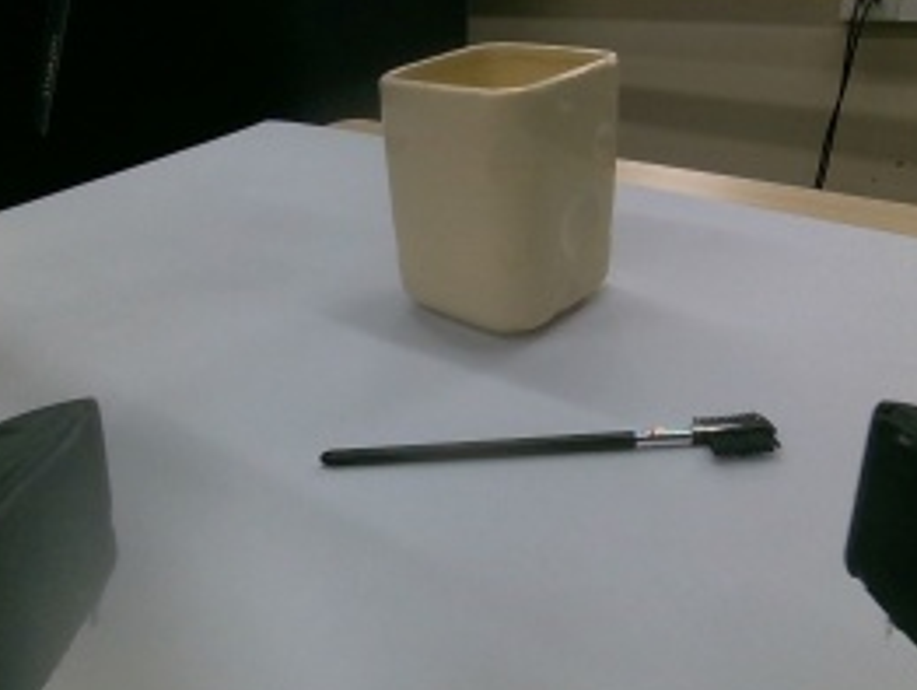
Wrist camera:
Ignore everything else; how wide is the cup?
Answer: 99 millimetres
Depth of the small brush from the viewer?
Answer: 274 millimetres
